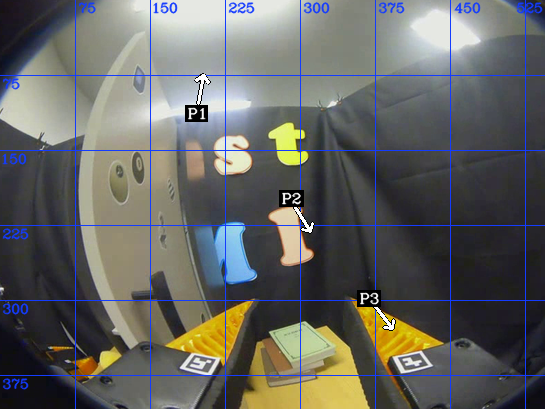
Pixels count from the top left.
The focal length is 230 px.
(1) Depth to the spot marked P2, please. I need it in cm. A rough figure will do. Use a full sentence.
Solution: The spot marked P2 appears at a camera distance of 105 cm.
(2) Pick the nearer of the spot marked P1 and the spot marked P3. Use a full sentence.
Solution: The nearer to the camera, of the spot marked P1 and the spot marked P3, is the spot marked P3.
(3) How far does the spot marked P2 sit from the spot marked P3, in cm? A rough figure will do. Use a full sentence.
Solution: The distance of the spot marked P3 from the spot marked P2 is about 97 cm.
